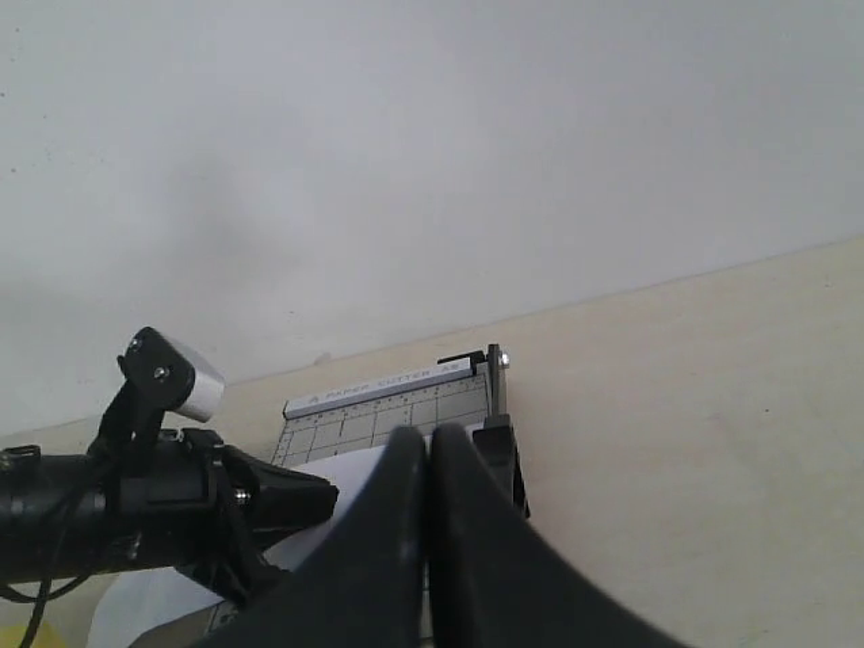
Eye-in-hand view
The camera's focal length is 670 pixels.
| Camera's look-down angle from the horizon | 26° |
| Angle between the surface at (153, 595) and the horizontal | 5° |
